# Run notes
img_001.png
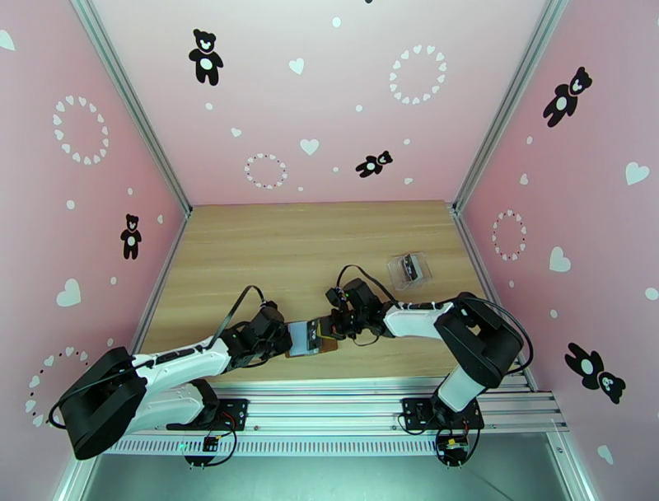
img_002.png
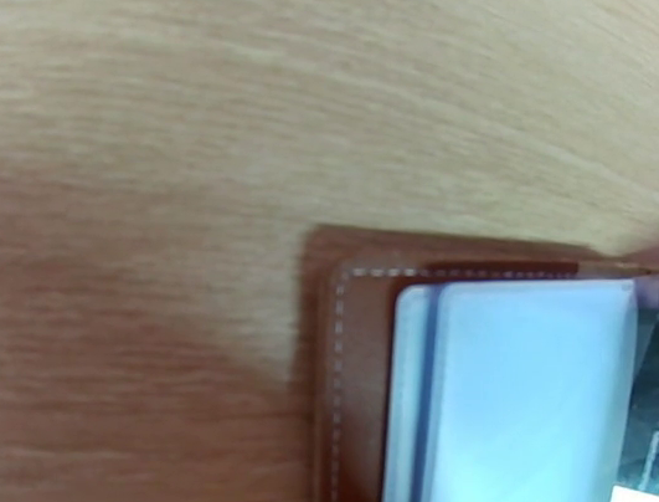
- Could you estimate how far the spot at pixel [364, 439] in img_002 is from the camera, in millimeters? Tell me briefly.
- 83 millimeters or so.
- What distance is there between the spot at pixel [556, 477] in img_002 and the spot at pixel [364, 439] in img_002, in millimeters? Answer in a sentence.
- That's roughly 47 millimeters.
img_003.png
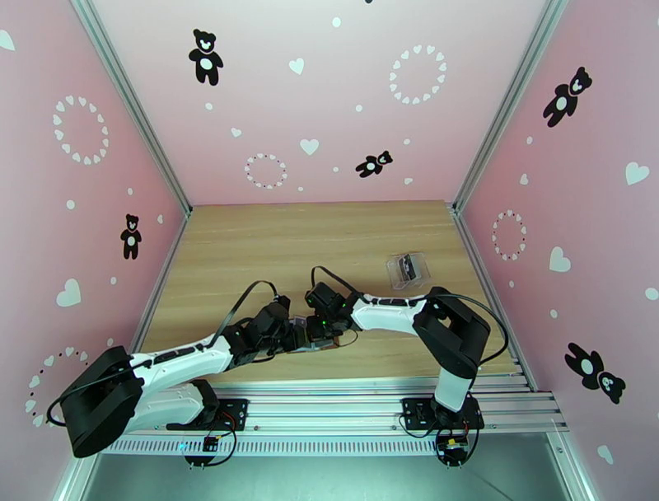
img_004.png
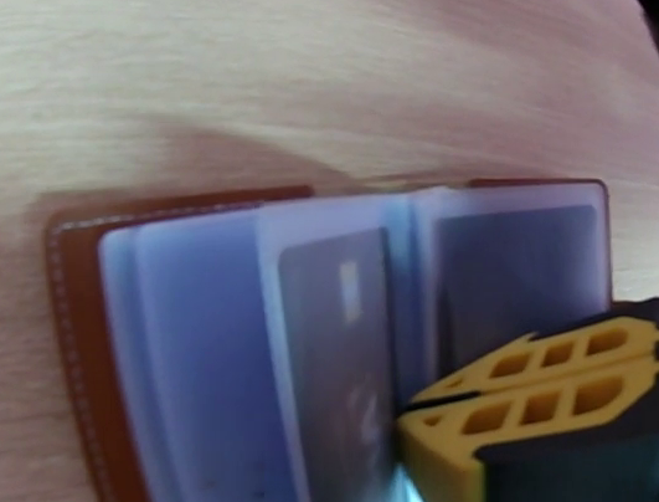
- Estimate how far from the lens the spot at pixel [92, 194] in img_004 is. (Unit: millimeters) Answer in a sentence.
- I'd estimate 94 millimeters.
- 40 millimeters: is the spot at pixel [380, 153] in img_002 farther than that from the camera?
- yes
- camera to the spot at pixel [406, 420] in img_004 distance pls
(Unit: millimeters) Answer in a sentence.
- It's 113 millimeters away.
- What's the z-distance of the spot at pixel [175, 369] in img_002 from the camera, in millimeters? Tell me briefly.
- Close to 75 millimeters.
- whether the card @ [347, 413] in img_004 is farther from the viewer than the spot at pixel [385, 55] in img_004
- no
